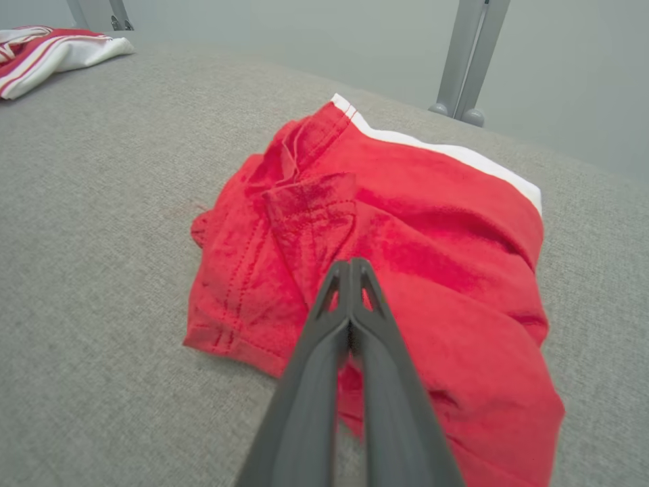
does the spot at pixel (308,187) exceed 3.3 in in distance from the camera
yes
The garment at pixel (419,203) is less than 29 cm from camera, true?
yes
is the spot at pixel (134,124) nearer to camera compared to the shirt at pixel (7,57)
yes
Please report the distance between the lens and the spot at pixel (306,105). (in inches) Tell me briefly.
The spot at pixel (306,105) appears at a camera distance of 12.7 in.
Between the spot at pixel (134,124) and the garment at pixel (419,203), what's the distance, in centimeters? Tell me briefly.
Straight-line distance, the spot at pixel (134,124) to the garment at pixel (419,203): 26.2 cm.
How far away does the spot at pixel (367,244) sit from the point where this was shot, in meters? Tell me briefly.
The camera sees the spot at pixel (367,244) at a depth of 0.137 m.
